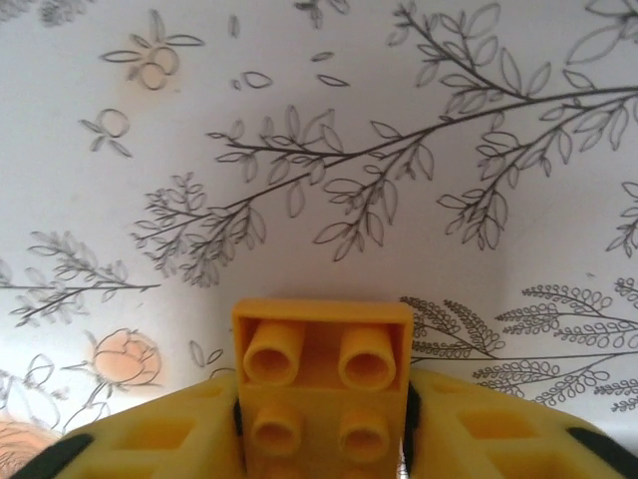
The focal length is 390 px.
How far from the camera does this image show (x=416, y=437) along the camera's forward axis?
78 millimetres

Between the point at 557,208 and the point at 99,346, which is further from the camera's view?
the point at 99,346

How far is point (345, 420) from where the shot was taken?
0.072 metres

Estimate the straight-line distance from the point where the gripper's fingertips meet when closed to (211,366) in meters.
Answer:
0.029

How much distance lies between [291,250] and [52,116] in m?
0.056

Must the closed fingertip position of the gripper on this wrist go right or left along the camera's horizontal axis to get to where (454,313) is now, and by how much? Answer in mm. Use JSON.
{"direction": "right", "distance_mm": 28}

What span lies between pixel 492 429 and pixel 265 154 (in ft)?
0.221

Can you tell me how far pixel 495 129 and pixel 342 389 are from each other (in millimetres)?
55

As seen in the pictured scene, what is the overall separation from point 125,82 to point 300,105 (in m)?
0.034

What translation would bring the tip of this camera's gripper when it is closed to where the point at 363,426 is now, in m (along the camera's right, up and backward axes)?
(0.006, 0.002, 0.024)

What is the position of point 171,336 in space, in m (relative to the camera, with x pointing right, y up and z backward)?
(-0.036, -0.023, -0.093)

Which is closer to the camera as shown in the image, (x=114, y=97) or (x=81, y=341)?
(x=114, y=97)

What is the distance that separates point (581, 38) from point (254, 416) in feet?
0.293

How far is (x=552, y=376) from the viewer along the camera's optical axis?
8.8cm

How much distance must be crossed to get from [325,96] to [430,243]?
0.117ft

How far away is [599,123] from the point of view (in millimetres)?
70

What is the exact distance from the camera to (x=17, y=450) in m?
0.112

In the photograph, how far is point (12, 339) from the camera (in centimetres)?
9.8

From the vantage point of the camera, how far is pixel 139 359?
0.097 metres

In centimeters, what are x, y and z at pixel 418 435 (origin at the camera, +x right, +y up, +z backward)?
(1.9, -3.9, -7.6)

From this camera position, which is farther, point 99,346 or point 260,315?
point 99,346

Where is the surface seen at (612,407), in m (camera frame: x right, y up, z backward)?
(0.068, -0.039, -0.089)

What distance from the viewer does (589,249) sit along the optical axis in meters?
0.077

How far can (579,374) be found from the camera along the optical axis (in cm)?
8.7
